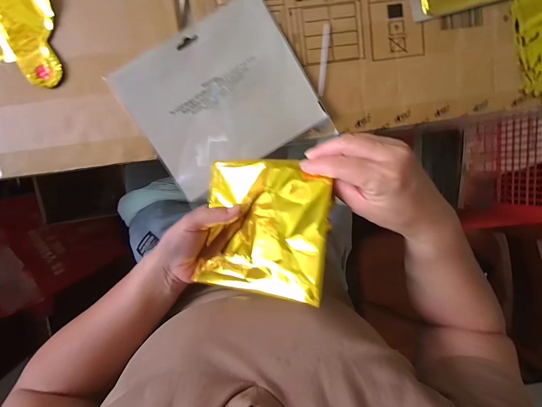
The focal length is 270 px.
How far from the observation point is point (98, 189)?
3.002ft

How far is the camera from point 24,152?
31.8 centimetres

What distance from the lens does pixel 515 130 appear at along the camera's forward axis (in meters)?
0.720

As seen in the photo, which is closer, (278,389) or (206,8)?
(278,389)

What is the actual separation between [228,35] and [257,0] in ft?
0.164

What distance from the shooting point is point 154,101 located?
316 mm

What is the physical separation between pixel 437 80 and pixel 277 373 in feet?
1.220

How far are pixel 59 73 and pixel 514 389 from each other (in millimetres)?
548

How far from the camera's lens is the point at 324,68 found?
0.325 meters

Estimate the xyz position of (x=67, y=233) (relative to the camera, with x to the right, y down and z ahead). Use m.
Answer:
(-0.623, 0.091, 0.837)

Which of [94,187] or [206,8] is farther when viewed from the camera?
[94,187]

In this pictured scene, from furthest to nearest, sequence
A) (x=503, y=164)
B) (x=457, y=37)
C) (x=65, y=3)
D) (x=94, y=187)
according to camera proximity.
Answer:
(x=94, y=187), (x=503, y=164), (x=457, y=37), (x=65, y=3)

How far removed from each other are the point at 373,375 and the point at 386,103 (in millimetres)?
291

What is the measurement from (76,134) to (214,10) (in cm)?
21.0

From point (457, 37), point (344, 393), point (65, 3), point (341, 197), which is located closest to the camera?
point (344, 393)

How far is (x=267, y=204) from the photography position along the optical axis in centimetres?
27.8

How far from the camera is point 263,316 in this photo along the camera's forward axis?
0.809 ft

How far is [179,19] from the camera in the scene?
0.306 meters

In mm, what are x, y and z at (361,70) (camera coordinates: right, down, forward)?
(110, -160, 330)

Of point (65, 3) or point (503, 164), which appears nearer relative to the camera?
point (65, 3)

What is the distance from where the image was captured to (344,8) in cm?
31.9

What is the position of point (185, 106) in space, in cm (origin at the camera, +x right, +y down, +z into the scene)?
(-10.0, -11.3, 31.9)

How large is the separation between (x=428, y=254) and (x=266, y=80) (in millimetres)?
255
